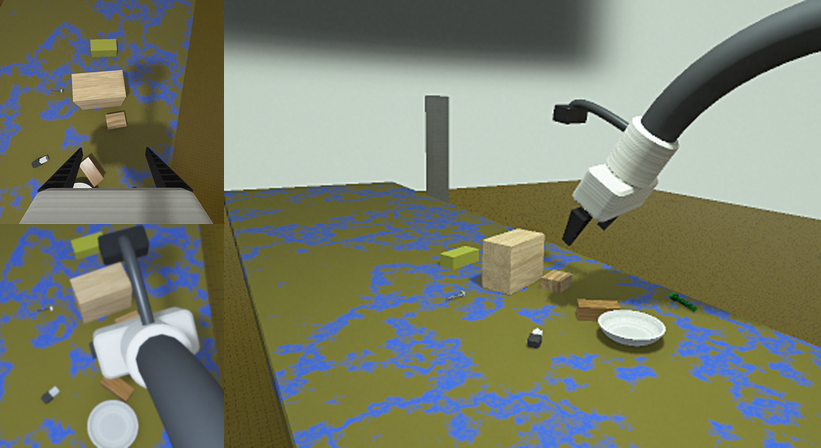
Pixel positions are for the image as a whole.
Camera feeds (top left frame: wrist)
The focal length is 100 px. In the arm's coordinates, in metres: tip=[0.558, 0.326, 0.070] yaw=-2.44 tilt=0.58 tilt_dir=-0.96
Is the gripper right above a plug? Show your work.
Plug: at (39, 161)
Going straight down, the gripper lands at: (111, 142)
Offset right in the image ~ -0.163 m
Offset up in the image ~ -0.038 m
Image right, in the arm's axes = (cos(yaw), sin(yaw)) = (cos(-2.44), sin(-2.44)) = (-0.764, -0.645)
Image up, in the arm's axes = (-sin(yaw), cos(yaw)) = (0.645, -0.764)
Move = offset right * image right + offset up * image up = -0.163 * (-0.764, -0.645) + (-0.038) * (0.645, -0.764) = (0.100, 0.134) m
Target = tip + move = (0.558, 0.326) + (0.100, 0.134) = (0.658, 0.460) m
Distance to move = sqrt(0.100**2 + 0.134**2) = 0.167 m
Lined up (within 0.02 m)? 0.167 >= 0.02, so no
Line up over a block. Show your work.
Block: at (115, 120)
Going straight down, the gripper lands at: (111, 142)
Offset right in the image ~ 0.010 m
Offset up in the image ~ 0.054 m
Image right, in the arm's axes = (cos(yaw), sin(yaw)) = (cos(-2.44), sin(-2.44)) = (-0.764, -0.645)
Image up, in the arm's axes = (-sin(yaw), cos(yaw)) = (0.645, -0.764)
Move = offset right * image right + offset up * image up = 0.010 * (-0.764, -0.645) + 0.054 * (0.645, -0.764) = (0.027, -0.048) m
Target = tip + move = (0.558, 0.326) + (0.027, -0.048) = (0.585, 0.278) m
Distance to move = sqrt(0.027**2 + (-0.048)**2) = 0.055 m
Lined up to begin with (within 0.02 m)? 0.055 >= 0.02, so no
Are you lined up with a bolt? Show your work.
Bolt: at (61, 90)
Going straight down, the gripper lands at: (111, 142)
Offset right in the image ~ -0.130 m
Offset up in the image ~ 0.133 m
Image right, in the arm's axes = (cos(yaw), sin(yaw)) = (cos(-2.44), sin(-2.44)) = (-0.764, -0.645)
Image up, in the arm's axes = (-sin(yaw), cos(yaw)) = (0.645, -0.764)
Move = offset right * image right + offset up * image up = -0.130 * (-0.764, -0.645) + 0.133 * (0.645, -0.764) = (0.185, -0.018) m
Target = tip + move = (0.558, 0.326) + (0.185, -0.018) = (0.743, 0.308) m
Distance to move = sqrt(0.185**2 + (-0.018)**2) = 0.186 m
Lined up (within 0.02 m)? 0.186 >= 0.02, so no
